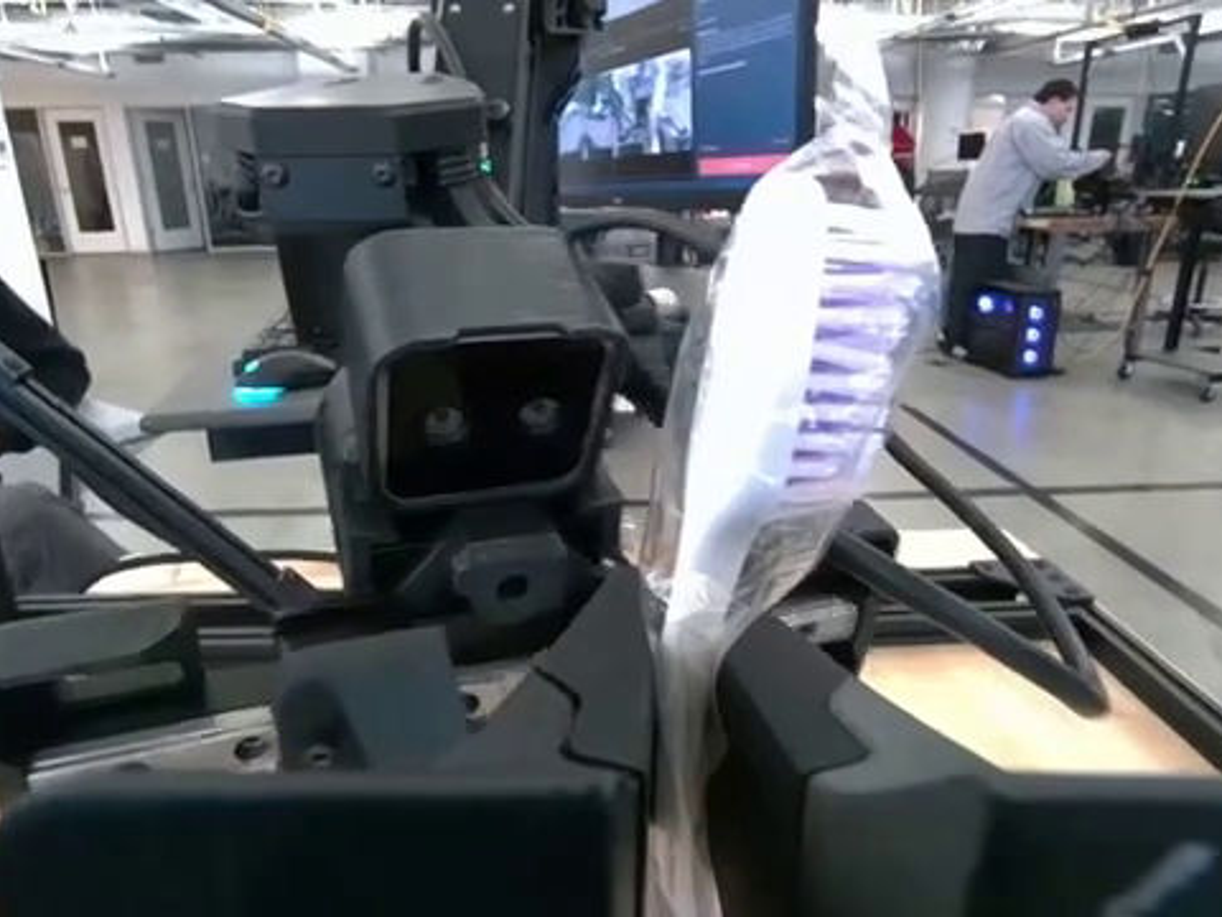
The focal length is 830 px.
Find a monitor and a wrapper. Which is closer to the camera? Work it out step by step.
Monitor: pixel (686, 115), depth ≈ 89.8 cm
Wrapper: pixel (833, 271), depth ≈ 7.8 cm
Compare the depths: 7.8 < 89.8
Closer: wrapper
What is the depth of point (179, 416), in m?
0.875
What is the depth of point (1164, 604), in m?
2.285
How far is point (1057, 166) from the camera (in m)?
4.212
